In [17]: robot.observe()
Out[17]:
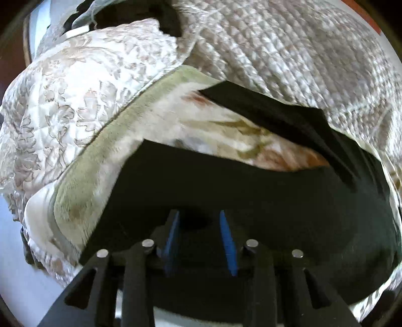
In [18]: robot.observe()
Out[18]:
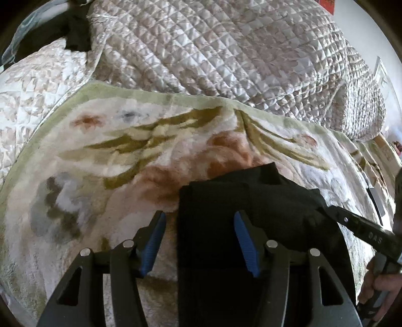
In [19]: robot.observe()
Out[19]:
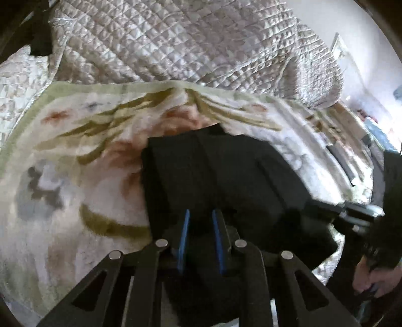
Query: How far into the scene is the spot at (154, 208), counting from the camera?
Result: about 132 millimetres
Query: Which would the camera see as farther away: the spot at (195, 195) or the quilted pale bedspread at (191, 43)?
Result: the quilted pale bedspread at (191, 43)
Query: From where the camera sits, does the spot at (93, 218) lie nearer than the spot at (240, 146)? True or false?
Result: true
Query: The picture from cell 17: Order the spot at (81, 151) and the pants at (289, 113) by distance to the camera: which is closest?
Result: the spot at (81, 151)
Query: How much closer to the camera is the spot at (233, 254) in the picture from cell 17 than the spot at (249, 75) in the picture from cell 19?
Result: 388 millimetres
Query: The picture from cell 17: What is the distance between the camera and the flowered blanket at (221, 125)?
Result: about 230 millimetres
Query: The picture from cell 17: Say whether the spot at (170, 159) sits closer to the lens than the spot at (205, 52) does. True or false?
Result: true
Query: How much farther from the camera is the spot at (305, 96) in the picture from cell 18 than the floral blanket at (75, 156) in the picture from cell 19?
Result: 229 millimetres
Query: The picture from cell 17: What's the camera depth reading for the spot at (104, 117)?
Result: about 188 millimetres
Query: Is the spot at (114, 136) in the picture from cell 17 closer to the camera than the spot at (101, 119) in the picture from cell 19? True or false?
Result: true
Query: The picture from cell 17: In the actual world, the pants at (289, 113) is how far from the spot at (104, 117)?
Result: about 341 millimetres
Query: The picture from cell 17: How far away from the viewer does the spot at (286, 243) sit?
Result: about 121 millimetres
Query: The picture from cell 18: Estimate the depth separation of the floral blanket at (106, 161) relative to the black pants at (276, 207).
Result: about 48 millimetres
